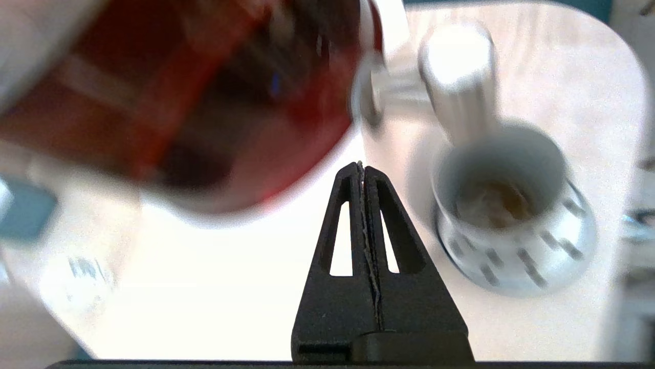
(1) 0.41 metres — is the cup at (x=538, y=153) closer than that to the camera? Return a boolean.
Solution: True
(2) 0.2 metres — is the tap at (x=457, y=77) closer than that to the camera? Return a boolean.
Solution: True
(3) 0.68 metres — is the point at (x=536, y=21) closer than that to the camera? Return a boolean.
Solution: True
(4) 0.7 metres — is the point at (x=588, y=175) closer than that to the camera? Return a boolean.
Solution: True
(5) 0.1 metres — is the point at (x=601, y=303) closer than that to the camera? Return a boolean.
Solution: False
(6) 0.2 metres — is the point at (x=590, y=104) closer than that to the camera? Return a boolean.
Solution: False
